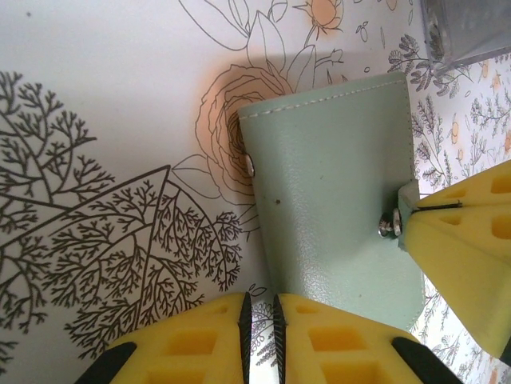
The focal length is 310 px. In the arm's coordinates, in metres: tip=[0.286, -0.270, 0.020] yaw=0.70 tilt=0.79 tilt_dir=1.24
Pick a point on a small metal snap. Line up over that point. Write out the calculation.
Small metal snap: pixel (389, 226)
Going straight down, the gripper lands at: (251, 300)
Offset right in the picture ≈ 0.045 m
Offset up in the picture ≈ 0.021 m
Picture right, in the arm's axes = (cos(yaw), sin(yaw)) = (cos(0.70), sin(0.70)) = (0.765, 0.644)
Picture up, in the arm's axes = (-sin(yaw), cos(yaw)) = (-0.644, 0.765)
Move = offset right × picture right + offset up × picture up = 0.045 × (0.765, 0.644) + 0.021 × (-0.644, 0.765) = (0.021, 0.045) m
Target = tip + move = (0.286, -0.270) + (0.021, 0.045) = (0.307, -0.225) m
Distance to move = √(0.021² + 0.045²) = 0.050 m
Lined up before the move (within 0.02 m)? 0.050 ≥ 0.02, so no
